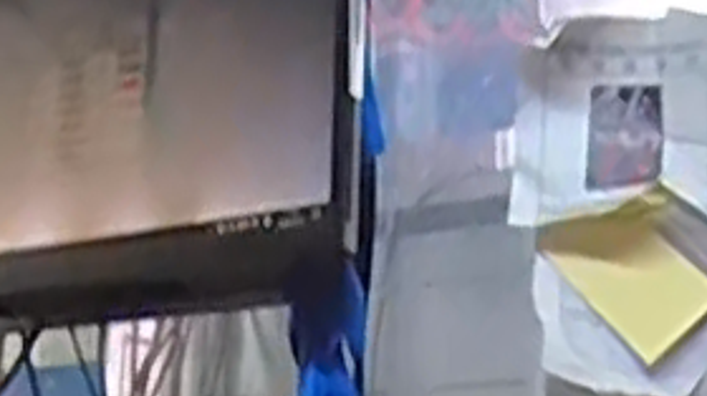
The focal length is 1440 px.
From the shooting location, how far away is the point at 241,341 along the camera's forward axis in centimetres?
143.1

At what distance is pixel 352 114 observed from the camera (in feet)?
2.561

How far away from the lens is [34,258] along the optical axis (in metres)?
0.865

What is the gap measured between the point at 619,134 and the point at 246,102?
0.219 meters

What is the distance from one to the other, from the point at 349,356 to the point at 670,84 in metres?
0.224

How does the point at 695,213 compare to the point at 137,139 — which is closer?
the point at 695,213

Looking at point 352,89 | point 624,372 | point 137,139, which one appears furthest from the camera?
point 137,139

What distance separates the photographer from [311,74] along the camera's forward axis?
793 millimetres

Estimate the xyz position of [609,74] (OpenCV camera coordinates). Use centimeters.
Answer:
(13.3, -6.4, 73.8)

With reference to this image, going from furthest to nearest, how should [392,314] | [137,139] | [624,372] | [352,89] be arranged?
[392,314]
[137,139]
[352,89]
[624,372]

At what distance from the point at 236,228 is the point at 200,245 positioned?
0.123ft

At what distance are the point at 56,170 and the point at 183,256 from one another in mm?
108

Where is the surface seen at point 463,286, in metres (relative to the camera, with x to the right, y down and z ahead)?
(0.100, 0.080, 1.314)

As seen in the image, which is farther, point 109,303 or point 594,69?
point 109,303

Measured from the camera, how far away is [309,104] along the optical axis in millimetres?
791

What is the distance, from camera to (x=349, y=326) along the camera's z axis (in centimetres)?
78.4

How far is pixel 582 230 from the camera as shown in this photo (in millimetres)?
718

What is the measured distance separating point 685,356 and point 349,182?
7.87 inches

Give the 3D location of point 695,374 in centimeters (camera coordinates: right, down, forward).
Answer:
(16.6, 8.6, 69.5)

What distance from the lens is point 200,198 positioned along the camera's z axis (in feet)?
2.717

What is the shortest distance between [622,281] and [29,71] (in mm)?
412

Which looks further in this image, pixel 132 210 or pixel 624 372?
pixel 132 210

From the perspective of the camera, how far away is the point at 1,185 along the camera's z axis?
90.4 centimetres
